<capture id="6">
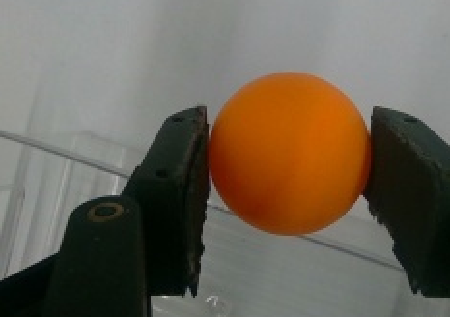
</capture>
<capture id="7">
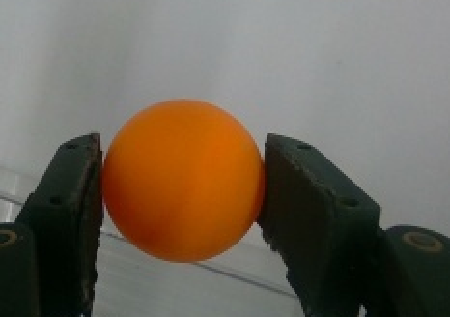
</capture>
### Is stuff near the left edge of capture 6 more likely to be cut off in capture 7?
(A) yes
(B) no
(A)

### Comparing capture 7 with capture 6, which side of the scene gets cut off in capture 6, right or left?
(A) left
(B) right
(B)

